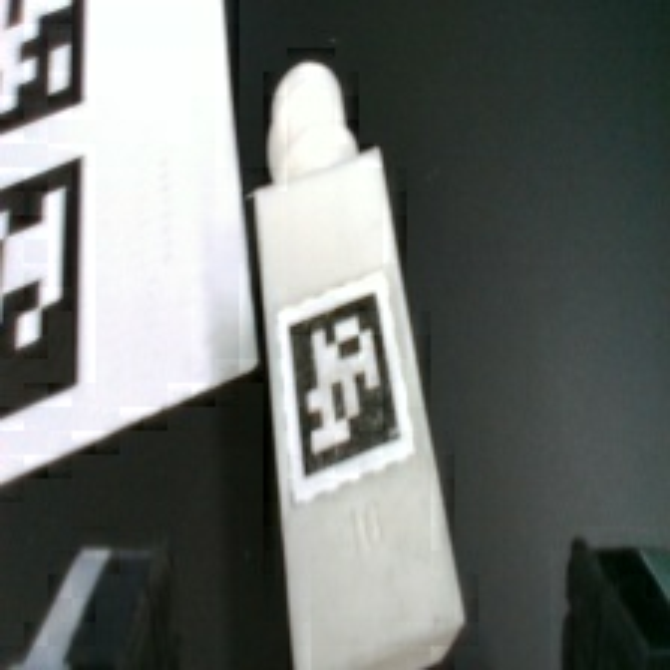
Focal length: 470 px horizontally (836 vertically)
[request] Along the viewing direction, how far away is the surface at (x=151, y=498)? I need it in cm. Roughly is fine. Tell me briefly.
[reply] Roughly 12 cm from the viewpoint.
[request] What's the length of the vector from the surface at (x=64, y=34) to the surface at (x=151, y=498)? I need it in cm. Roughly is fine. Tell me briefly.
[reply] About 11 cm, straight-line.
[request] From this vantage point, how far off is the surface at (x=64, y=34)? I need it in cm. Roughly is fine. Tell me briefly.
[reply] 17 cm or so.
[request] What's the distance from my viewpoint to the surface at (x=148, y=180)? I need it in cm. Roughly is fine. Tell me briefly.
[reply] About 15 cm from the camera.
